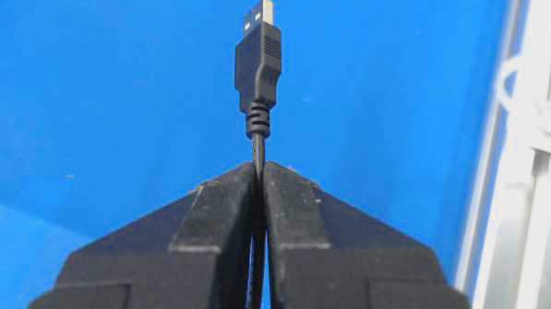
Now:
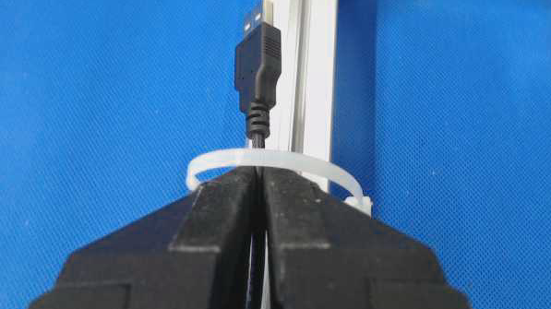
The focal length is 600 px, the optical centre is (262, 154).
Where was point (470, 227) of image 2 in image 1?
out of view
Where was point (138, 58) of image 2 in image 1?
out of view
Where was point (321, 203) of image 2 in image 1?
on the gripper
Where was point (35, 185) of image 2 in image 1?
[311, 64]
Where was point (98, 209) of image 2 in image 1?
[363, 94]
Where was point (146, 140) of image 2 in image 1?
[406, 46]
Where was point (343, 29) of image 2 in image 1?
out of view
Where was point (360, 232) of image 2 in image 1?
on the gripper
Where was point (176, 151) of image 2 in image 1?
[431, 60]
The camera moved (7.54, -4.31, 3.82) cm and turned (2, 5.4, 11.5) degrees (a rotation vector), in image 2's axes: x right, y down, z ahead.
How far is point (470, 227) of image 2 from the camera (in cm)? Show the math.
Match in image 1: out of view, so can't triangulate
Depth ≈ 23.2 cm
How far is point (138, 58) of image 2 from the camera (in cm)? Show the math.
Match in image 1: out of view, so can't triangulate
Depth ≈ 25.5 cm
